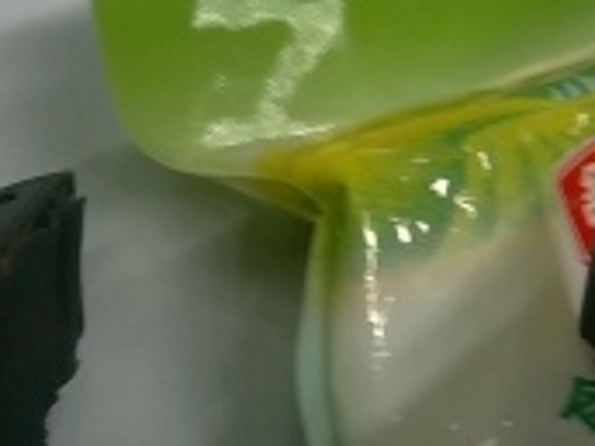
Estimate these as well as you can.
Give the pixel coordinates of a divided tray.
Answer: no divided tray visible
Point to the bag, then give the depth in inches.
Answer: [499, 164], 3.9 inches
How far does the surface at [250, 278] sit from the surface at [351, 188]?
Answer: around 0.9 inches
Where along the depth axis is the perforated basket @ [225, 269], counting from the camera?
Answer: perforated basket not found
